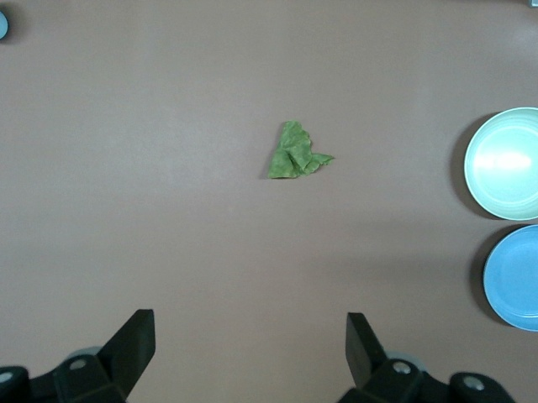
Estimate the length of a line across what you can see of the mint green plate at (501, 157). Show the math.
Actual size ~ 18.4 cm
Opposite edges: (501, 112), (501, 217)
Size in the image = 217 - 112 = 105 px
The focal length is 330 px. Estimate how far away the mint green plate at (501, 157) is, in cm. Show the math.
Depth = focal length * actual size / size in the image = 330 * 18.4 / 105 = 57.8 cm
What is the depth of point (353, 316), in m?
0.141
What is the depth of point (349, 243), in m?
0.613
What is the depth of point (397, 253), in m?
0.611
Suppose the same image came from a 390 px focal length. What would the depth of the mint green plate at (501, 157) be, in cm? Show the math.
Depth = focal length * actual size / size in the image = 390 * 18.4 / 105 = 68.3 cm
